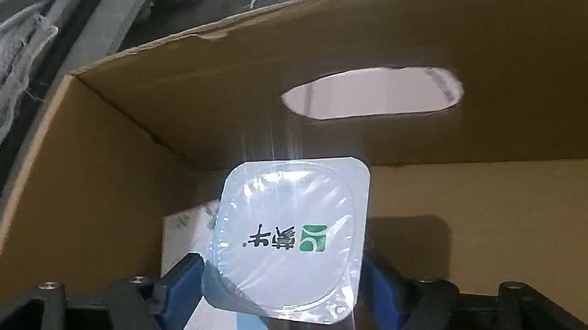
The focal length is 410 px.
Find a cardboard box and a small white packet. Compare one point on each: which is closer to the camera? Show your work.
Cardboard box: pixel (569, 176), depth ≈ 15.5 cm
Small white packet: pixel (285, 256), depth ≈ 11.9 cm
Compare the depths: 11.9 < 15.5
Closer: small white packet
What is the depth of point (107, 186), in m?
0.20
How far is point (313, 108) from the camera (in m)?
0.17
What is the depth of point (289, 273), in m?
0.12
